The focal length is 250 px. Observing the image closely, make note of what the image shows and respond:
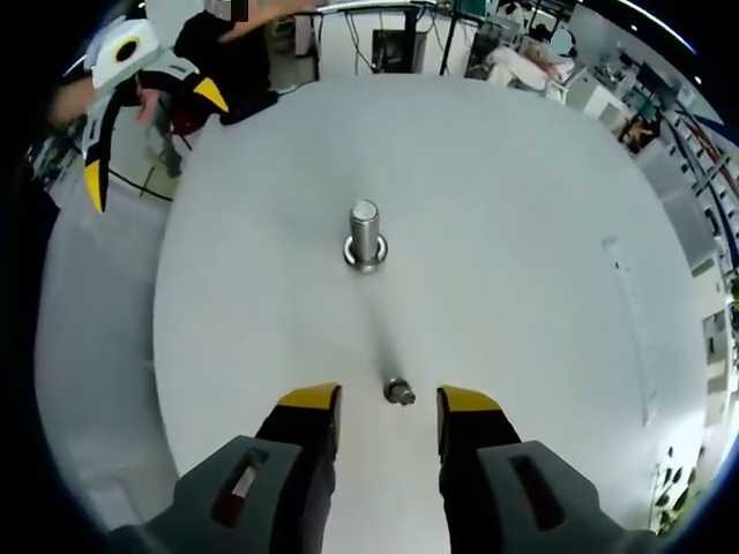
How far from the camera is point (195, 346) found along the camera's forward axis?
17.2 centimetres

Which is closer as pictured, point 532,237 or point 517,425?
point 517,425

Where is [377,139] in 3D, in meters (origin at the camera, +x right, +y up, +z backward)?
(-0.001, 0.177, -0.267)

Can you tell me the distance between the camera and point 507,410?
16.2 cm

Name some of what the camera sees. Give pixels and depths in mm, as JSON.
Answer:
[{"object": "small upright bolt", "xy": [398, 391], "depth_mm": 157}]

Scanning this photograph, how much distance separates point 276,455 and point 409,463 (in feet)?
0.45

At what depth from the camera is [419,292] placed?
19.7cm

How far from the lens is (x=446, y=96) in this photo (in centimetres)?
32.8

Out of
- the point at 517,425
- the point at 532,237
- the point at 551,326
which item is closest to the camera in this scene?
the point at 517,425

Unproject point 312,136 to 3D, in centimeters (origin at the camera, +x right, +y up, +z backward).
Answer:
(-8.4, 18.7, -26.8)

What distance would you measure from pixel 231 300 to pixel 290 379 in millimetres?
88

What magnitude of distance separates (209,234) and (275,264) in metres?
0.10

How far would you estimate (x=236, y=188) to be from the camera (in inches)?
9.30

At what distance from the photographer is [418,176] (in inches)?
9.62

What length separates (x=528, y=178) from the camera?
0.26 m

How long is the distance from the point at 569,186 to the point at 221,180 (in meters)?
0.48

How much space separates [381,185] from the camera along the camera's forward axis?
23.7 cm

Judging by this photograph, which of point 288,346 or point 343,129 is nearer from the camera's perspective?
point 288,346
